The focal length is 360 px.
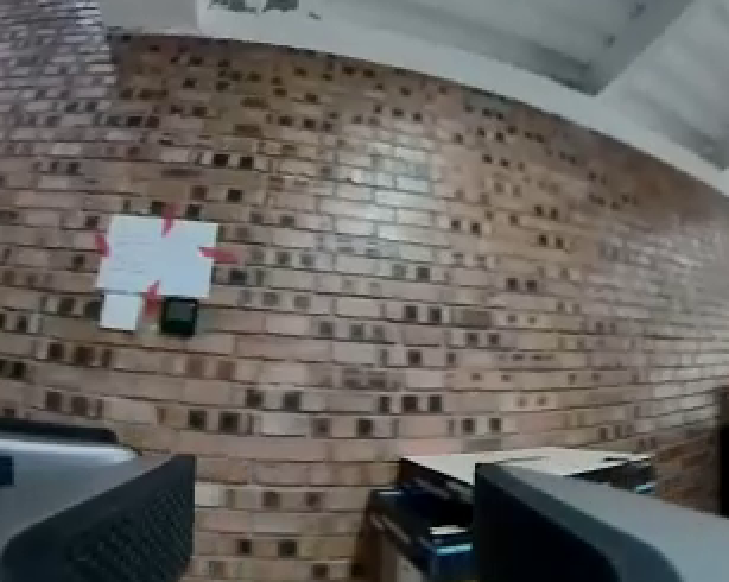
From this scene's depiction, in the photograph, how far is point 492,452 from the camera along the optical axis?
2.992 ft

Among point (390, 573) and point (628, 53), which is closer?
point (390, 573)

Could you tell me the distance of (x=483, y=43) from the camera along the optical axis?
1.488 m

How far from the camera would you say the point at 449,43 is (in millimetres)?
1450

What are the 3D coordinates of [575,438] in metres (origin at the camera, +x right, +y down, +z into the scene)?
(0.659, 0.451, 1.000)

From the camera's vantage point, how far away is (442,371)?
95.0 cm

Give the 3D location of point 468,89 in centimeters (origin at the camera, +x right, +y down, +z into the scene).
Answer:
(43.1, -80.6, 132.1)

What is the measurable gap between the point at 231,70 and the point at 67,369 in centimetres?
105.9

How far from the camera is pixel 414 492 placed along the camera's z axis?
741 millimetres

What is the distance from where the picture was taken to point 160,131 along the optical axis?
934mm

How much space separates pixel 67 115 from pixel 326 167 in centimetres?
87.7

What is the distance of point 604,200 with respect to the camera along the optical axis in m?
1.349

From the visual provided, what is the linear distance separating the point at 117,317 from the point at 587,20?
2.244m

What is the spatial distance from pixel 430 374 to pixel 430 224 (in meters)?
0.442

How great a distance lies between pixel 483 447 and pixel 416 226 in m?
0.651

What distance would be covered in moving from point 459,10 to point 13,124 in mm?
1852

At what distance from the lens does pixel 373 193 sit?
1.055m

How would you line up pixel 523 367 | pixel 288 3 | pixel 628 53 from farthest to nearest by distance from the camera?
pixel 628 53
pixel 288 3
pixel 523 367

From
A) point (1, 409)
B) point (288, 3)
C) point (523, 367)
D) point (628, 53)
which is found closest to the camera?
point (1, 409)

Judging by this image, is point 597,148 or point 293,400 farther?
point 597,148

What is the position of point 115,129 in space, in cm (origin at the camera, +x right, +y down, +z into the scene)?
(-75.7, -50.3, 89.6)

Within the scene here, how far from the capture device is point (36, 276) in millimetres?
731

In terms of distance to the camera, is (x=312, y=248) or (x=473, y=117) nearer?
(x=312, y=248)
